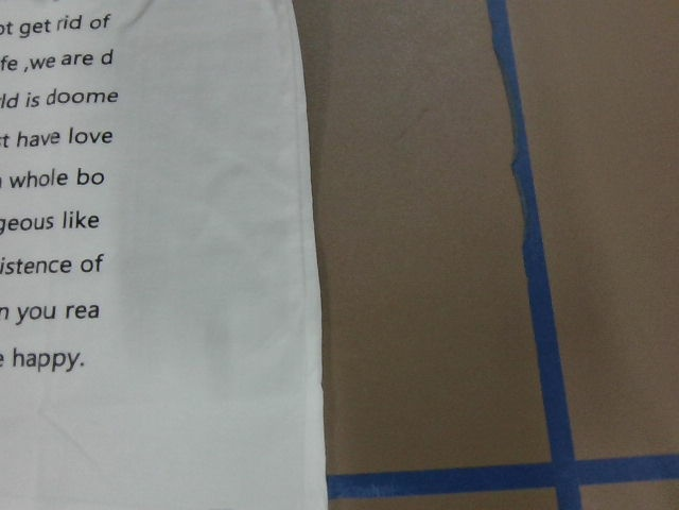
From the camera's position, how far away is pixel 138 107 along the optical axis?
0.254m

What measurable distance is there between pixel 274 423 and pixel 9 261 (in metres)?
0.155

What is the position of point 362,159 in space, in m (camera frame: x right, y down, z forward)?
(0.011, -0.046, 0.242)

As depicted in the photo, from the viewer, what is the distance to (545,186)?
23.3 cm

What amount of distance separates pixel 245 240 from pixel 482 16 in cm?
16.7

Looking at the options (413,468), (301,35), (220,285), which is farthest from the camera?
(301,35)

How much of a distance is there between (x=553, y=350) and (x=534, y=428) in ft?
0.115

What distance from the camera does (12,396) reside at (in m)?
0.229

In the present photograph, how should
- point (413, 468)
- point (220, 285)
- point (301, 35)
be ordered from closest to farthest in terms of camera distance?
1. point (413, 468)
2. point (220, 285)
3. point (301, 35)

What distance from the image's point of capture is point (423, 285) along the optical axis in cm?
22.8

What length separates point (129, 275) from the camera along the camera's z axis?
23.7 cm

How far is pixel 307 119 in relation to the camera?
0.809ft

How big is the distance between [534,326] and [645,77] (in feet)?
0.448

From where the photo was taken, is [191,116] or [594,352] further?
[191,116]

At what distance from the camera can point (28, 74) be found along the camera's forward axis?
0.860 ft

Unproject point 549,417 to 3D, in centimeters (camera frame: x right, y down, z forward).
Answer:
(9.0, 7.1, 21.2)

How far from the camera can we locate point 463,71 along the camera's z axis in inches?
9.73

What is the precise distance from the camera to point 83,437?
0.223 metres

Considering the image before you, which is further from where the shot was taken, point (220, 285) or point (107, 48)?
point (107, 48)

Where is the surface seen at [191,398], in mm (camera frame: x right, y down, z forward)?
(-68, 66, 224)

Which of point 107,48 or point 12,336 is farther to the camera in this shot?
point 107,48

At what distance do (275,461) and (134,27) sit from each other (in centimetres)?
23.3

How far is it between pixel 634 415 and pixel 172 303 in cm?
21.3
